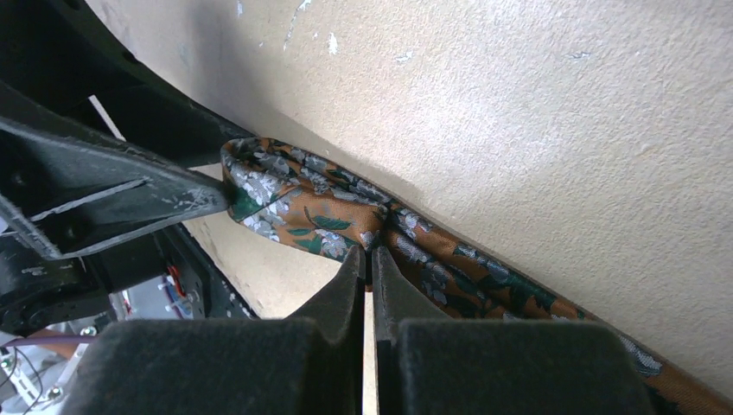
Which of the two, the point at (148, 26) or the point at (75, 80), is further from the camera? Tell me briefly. the point at (148, 26)
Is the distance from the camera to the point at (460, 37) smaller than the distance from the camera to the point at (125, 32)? Yes
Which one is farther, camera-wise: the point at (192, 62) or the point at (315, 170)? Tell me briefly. The point at (192, 62), I'd say.
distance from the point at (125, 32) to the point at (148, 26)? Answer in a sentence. It's about 5.7 cm.
